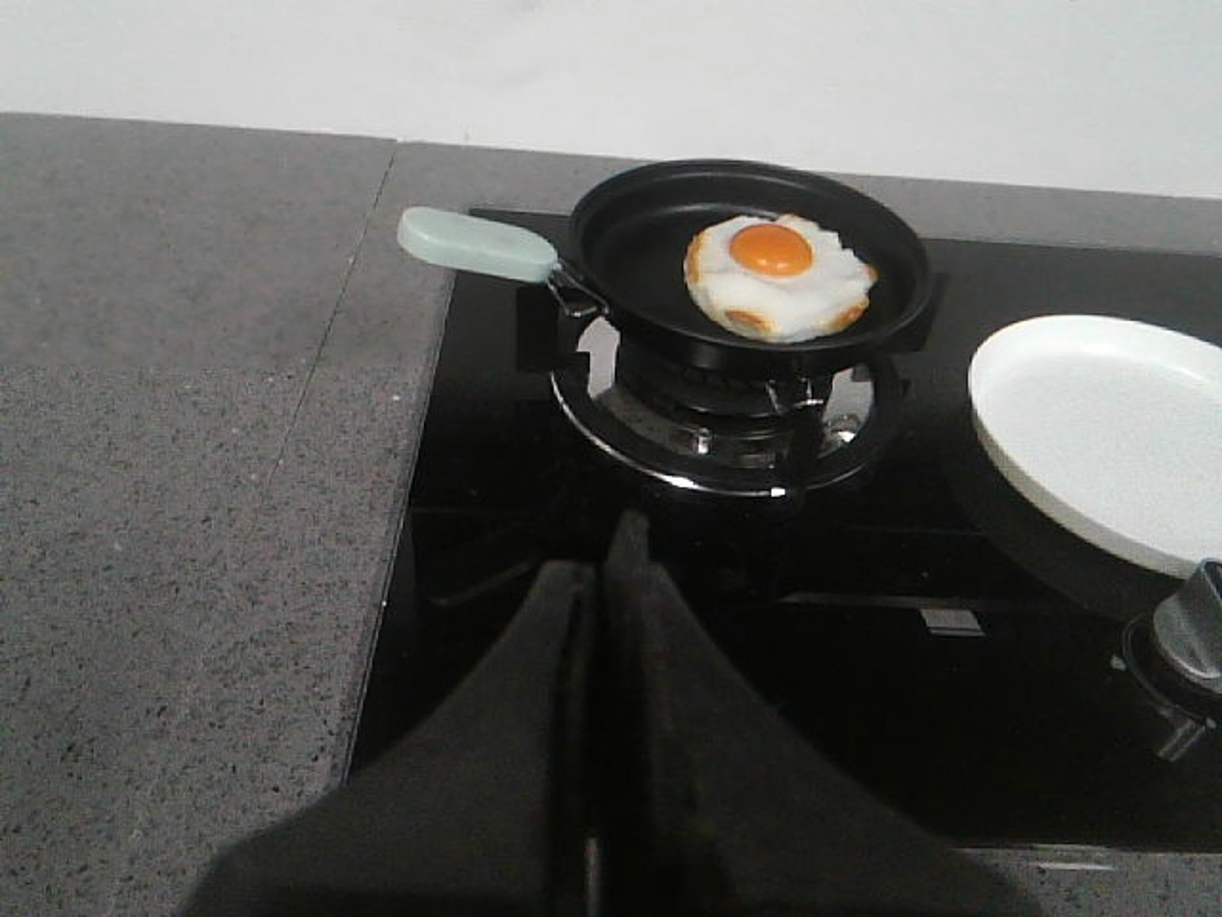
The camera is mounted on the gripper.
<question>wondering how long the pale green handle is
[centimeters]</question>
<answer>Roughly 6.3 cm</answer>
